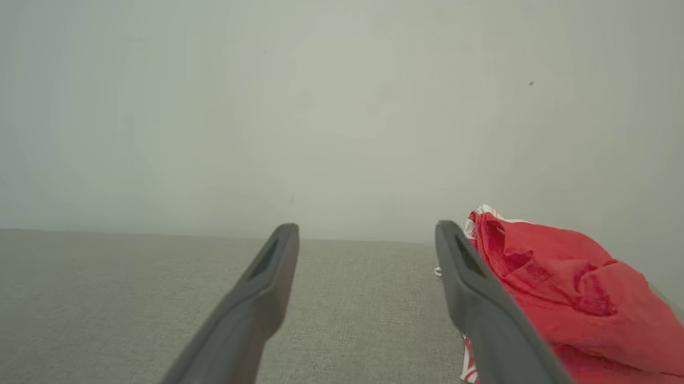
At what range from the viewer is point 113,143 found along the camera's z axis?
0.641m

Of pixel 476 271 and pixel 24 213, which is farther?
pixel 24 213

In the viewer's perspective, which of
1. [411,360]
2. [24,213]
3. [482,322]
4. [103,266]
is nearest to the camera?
[482,322]

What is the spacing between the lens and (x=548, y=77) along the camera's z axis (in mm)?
503

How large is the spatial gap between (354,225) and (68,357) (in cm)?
42.8

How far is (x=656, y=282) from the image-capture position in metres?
0.566

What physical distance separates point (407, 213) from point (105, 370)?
1.509 ft

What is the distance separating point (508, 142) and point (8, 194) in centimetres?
92.6

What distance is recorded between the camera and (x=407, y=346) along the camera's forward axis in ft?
0.903

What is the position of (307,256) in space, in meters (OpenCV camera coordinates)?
(-0.043, 0.080, 0.429)

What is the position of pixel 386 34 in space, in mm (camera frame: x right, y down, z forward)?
(66, -232, 524)

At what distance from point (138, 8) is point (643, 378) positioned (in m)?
0.763

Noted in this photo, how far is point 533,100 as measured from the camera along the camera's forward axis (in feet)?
1.694

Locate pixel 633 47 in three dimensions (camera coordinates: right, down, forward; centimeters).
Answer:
(42.6, -21.5, 47.1)

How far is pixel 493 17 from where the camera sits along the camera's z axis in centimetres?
49.3

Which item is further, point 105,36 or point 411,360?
point 105,36

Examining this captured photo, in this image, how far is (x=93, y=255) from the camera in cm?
43.4

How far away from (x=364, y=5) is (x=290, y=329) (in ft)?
1.486

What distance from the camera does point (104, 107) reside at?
622mm

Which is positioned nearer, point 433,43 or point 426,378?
point 426,378

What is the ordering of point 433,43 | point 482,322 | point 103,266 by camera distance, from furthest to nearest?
point 433,43 → point 103,266 → point 482,322

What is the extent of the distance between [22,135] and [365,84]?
2.026 feet

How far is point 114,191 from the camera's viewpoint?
670 mm
